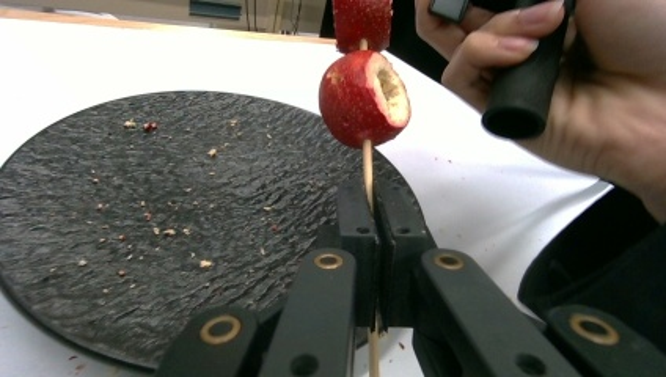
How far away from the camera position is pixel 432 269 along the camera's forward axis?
0.223 ft

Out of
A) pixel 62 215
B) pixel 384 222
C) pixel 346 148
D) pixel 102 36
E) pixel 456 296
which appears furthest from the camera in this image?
pixel 102 36

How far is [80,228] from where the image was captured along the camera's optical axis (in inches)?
5.63

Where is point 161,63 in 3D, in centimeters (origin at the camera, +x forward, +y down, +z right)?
(31.8, -11.8, -16.2)

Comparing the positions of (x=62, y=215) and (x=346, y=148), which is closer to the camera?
(x=62, y=215)

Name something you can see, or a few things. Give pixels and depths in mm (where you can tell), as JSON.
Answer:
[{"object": "stick", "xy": [366, 168]}, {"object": "plate", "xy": [157, 219], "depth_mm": 164}]

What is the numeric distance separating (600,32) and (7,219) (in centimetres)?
23.5

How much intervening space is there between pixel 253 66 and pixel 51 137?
0.237 meters

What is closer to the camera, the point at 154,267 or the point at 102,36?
the point at 154,267

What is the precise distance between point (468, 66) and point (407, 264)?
105 mm

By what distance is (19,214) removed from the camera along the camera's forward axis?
0.135 m

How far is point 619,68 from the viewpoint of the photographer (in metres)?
0.128

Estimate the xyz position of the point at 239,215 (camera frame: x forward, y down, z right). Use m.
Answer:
(0.183, 0.015, -0.050)

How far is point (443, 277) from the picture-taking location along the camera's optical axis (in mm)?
65

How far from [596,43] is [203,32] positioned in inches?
16.19

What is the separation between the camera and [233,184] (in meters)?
0.201

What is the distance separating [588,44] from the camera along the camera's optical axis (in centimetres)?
13.3

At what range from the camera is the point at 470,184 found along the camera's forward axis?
298 mm
